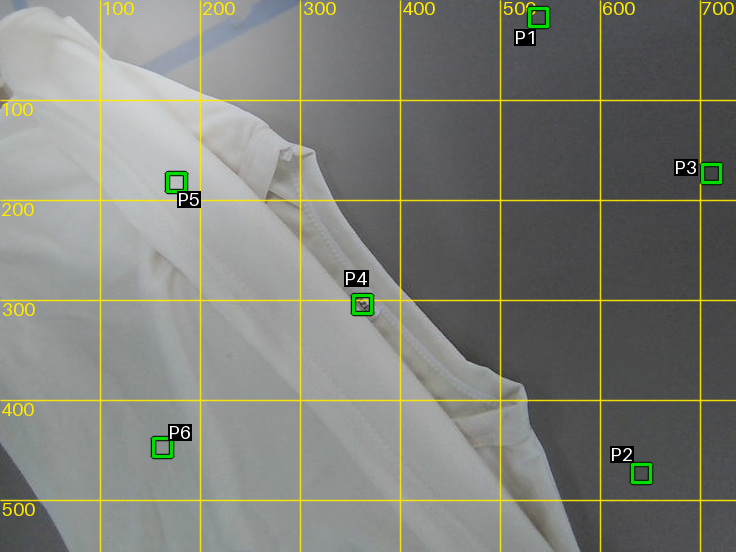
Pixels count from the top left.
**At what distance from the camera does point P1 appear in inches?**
8.7 inches

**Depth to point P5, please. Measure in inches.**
10.2 inches

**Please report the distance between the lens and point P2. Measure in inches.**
9.3 inches

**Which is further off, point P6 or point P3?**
point P6

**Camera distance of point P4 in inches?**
10.1 inches

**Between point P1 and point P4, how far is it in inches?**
5.8 inches

